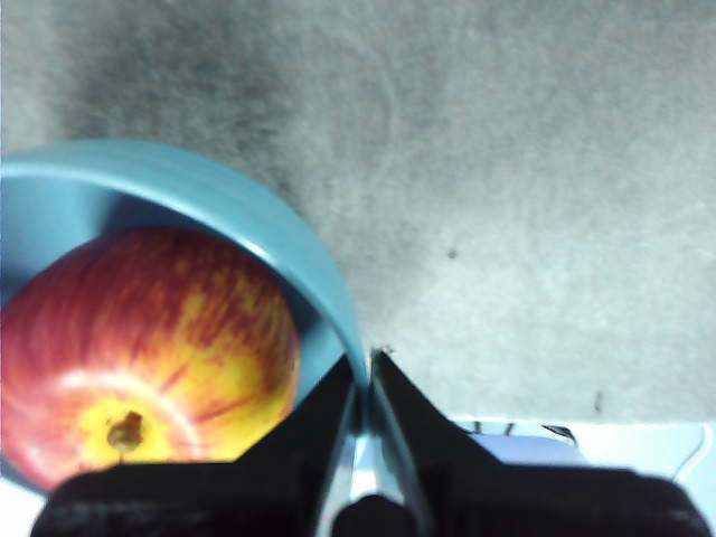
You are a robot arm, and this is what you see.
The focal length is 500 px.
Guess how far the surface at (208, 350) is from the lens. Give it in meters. Roughly 0.109 meters.
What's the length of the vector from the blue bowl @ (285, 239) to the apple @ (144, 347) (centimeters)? Roughly 3.6 centimeters.
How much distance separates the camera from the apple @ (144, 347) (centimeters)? It's 10.5 centimeters away.
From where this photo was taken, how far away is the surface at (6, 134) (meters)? Maybe 0.155 meters.
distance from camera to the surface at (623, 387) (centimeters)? I'd say 17.9 centimeters.
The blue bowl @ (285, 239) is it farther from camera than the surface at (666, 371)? Nope
